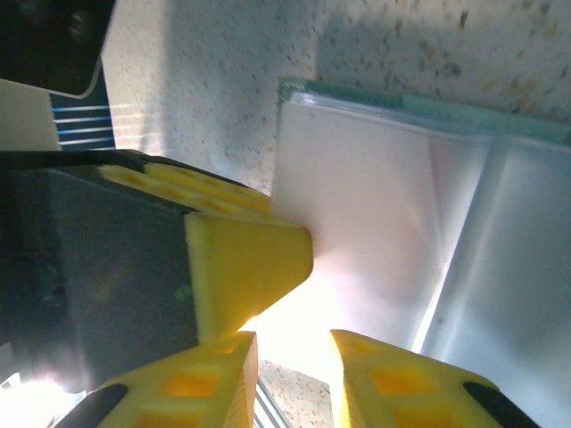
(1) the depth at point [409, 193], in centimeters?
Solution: 10.3 centimeters.
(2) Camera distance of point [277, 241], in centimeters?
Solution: 9.7 centimeters.
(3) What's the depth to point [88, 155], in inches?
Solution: 4.6 inches.
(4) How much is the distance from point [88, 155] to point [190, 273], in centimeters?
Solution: 6.6 centimeters.
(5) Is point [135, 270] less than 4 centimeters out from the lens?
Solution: No.
